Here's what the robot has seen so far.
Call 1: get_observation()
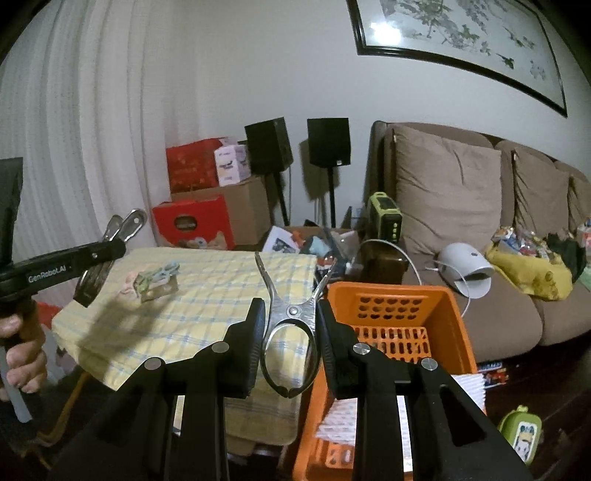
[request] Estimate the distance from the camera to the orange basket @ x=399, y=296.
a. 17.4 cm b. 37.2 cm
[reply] b
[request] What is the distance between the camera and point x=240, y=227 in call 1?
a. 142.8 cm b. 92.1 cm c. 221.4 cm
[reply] b
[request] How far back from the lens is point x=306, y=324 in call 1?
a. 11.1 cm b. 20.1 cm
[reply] a
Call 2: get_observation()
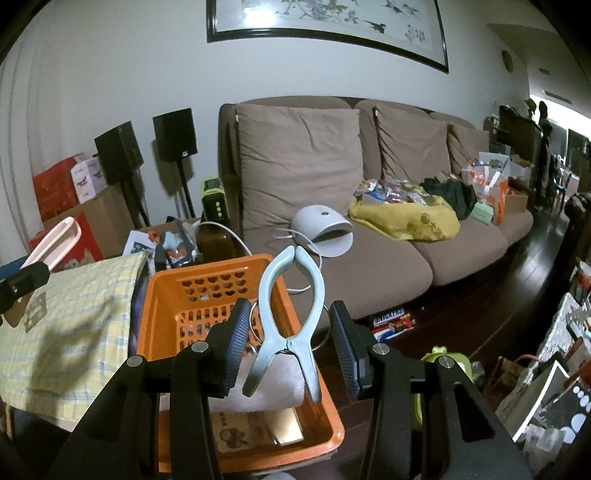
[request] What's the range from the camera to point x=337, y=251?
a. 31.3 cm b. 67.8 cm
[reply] b
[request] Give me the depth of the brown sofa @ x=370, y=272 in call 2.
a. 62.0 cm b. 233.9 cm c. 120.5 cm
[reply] a
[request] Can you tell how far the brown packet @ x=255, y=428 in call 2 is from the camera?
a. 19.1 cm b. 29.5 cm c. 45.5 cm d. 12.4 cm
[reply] a
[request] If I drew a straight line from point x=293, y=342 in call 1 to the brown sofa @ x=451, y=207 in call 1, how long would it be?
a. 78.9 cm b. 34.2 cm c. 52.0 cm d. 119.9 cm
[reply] a
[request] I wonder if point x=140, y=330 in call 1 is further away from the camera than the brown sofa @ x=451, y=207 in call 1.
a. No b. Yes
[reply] a
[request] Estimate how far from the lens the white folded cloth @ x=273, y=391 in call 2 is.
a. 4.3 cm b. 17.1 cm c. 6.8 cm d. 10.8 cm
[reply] b
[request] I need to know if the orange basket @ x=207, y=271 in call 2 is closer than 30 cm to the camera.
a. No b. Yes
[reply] a
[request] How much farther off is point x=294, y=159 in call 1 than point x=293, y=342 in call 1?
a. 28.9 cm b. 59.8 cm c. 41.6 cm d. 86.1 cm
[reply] d
